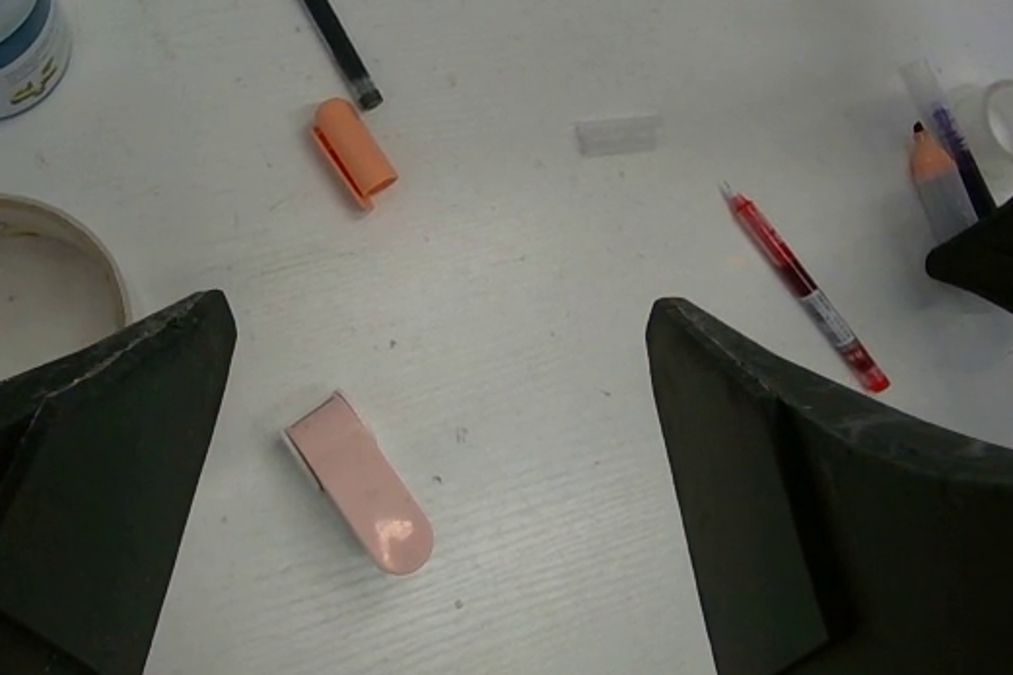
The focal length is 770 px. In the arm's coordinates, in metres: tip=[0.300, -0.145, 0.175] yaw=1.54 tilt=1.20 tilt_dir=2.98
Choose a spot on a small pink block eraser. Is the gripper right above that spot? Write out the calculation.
Small pink block eraser: pixel (337, 448)
Where the gripper would land: (324, 383)
Error right in the image ≈ 0.001 m
Error up in the image ≈ -0.025 m
Image right, in the arm's axes = (cos(yaw), sin(yaw)) = (cos(1.54), sin(1.54)) = (0.031, 1.000)
Image up, in the arm's axes = (-sin(yaw), cos(yaw)) = (-1.000, 0.031)
Move = error right * image right + error up * image up = 0.001 * (0.031, 1.000) + (-0.025) * (-1.000, 0.031) = (0.025, 0.000) m
Target = tip + move = (0.300, -0.145) + (0.025, 0.000) = (0.325, -0.145) m
Length of the move = sqrt(0.025^2 + 0.000^2) = 0.025 m
Lined up (within 0.02 m)? 0.025 >= 0.02, so no
